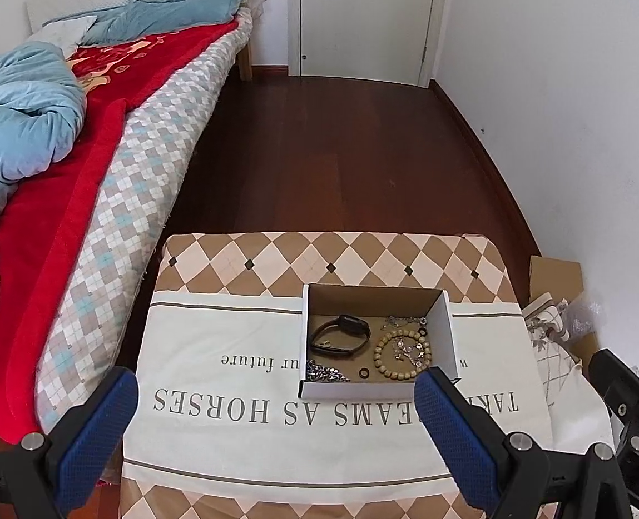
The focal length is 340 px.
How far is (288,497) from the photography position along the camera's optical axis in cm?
30.7

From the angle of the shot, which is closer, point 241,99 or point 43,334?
point 43,334

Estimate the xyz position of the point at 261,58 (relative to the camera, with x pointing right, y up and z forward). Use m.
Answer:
(-0.329, 1.275, 1.869)

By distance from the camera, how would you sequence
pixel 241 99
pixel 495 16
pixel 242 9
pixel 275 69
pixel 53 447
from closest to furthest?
pixel 53 447
pixel 495 16
pixel 242 9
pixel 241 99
pixel 275 69

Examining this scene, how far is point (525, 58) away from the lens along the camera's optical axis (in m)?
1.006

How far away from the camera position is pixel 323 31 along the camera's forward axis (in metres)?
1.735

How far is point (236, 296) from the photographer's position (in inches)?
18.17

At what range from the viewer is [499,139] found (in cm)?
132.9

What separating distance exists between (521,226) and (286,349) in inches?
46.64

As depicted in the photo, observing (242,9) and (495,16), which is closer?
(495,16)

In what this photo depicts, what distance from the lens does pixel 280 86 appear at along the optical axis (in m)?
1.853

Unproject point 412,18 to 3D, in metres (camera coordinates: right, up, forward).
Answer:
(0.614, 1.449, 1.636)

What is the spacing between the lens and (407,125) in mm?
1673

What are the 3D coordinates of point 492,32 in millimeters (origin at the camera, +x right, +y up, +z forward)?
(850, 1049, 1185)

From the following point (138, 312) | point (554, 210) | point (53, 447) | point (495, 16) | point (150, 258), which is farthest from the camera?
point (495, 16)

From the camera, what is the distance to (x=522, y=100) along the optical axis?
3.617ft

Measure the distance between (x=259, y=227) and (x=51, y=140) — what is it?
73.7 centimetres

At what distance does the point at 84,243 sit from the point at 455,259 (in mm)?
612

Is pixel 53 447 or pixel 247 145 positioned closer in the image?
pixel 53 447

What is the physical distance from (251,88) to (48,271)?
1.771 m

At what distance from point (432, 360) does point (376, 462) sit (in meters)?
0.148

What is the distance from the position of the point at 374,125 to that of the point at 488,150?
58.5 cm

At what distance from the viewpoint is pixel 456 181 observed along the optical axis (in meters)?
1.414
